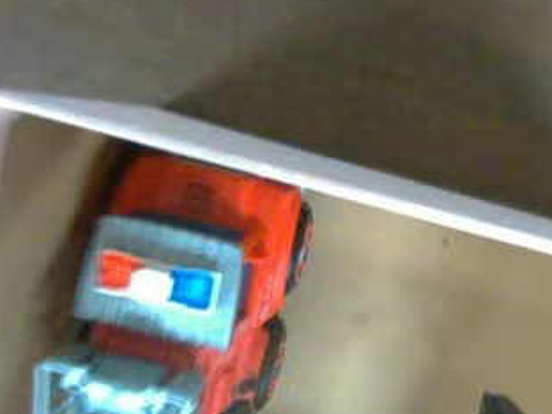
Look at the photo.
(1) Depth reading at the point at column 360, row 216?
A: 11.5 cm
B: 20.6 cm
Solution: B
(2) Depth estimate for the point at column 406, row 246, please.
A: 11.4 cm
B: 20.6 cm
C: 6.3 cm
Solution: B
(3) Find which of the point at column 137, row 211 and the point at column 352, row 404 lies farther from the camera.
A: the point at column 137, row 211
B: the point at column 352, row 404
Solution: B
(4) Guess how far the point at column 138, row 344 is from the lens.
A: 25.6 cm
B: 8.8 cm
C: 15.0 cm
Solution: C
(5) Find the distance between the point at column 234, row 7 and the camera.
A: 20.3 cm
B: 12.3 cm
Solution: A
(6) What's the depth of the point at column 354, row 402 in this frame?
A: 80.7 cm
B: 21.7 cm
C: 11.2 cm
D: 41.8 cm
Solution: B
